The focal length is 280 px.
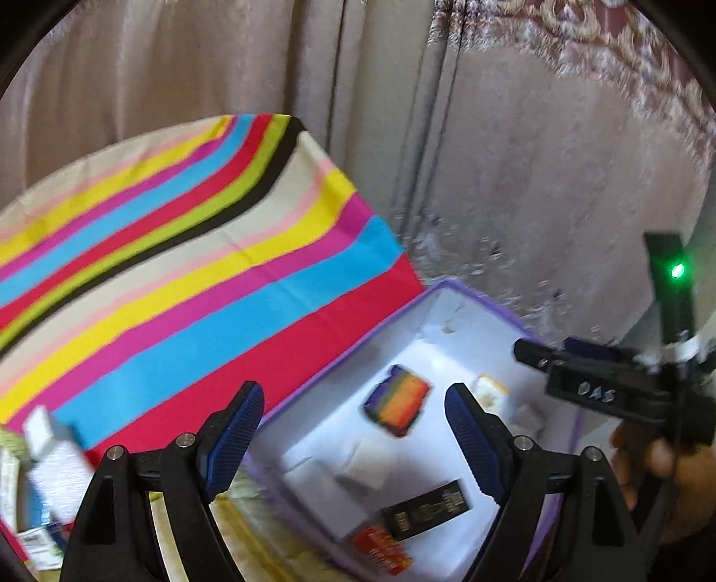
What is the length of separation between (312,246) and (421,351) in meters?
0.209

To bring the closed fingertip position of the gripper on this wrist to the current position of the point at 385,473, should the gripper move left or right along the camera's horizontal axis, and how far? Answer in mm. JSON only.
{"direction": "right", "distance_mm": 34}

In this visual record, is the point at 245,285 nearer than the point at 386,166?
Yes

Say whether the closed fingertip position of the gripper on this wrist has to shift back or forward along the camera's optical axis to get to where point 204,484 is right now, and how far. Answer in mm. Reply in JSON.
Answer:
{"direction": "back", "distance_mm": 75}

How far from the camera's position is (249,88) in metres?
0.430

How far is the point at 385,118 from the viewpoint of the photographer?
705 millimetres

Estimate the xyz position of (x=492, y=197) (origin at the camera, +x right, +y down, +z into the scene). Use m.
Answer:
(0.456, -0.362, 0.776)

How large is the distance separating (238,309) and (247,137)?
36.7 cm

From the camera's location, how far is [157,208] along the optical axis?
15.33 inches

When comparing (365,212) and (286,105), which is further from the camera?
(286,105)

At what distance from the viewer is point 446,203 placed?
0.895 meters

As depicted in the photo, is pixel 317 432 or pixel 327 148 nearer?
pixel 317 432

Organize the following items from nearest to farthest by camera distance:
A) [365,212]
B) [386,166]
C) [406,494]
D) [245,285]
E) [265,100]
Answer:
[406,494], [245,285], [365,212], [265,100], [386,166]

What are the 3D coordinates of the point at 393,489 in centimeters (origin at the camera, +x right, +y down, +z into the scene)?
(4.1, 18.7, 23.7)

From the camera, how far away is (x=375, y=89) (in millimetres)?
593

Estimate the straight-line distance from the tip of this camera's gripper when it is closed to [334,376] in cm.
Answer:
12.5

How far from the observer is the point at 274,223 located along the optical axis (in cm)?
38.1

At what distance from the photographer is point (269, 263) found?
0.330 metres

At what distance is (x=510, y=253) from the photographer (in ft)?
2.718

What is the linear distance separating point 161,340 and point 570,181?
3.232 ft

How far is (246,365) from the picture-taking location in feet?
0.764

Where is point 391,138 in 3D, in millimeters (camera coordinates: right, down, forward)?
(125, -559, 781)

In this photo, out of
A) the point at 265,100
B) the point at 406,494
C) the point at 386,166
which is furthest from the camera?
the point at 386,166

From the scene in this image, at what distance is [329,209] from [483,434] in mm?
357

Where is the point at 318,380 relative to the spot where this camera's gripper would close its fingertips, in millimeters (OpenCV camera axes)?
(-30, 28, 99)

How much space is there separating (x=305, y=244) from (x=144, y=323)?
0.229 m

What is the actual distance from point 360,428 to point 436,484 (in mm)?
107
